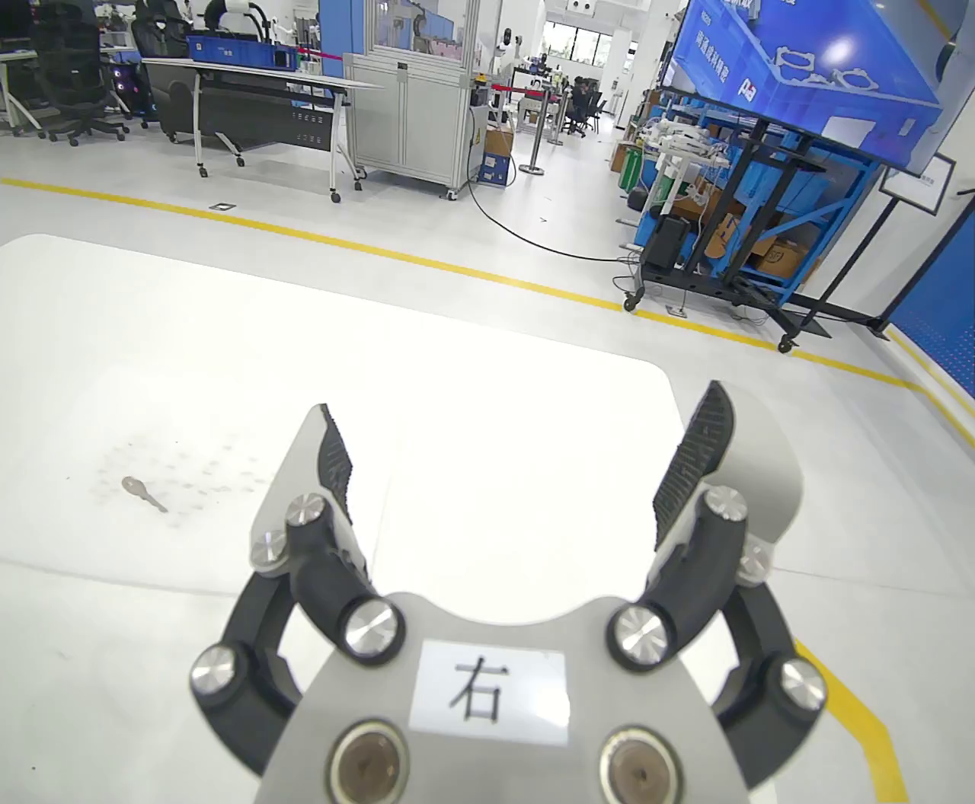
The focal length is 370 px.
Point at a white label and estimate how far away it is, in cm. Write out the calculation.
Pixel: (472, 690)
Opposite edges: (416, 685), (568, 699)
Apparent size = sqrt((568 - 416)**2 + (699 - 685)**2) = 153 px
Real size ~ 2.1 cm
Distance from the camera = focal length * real size / apparent size = 370 * 2.1 / 153 = 5.1 cm
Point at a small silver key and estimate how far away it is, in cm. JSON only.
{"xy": [130, 484], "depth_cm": 27.2}
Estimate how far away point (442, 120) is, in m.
2.598
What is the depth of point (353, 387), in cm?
40.7
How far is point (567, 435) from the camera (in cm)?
40.9
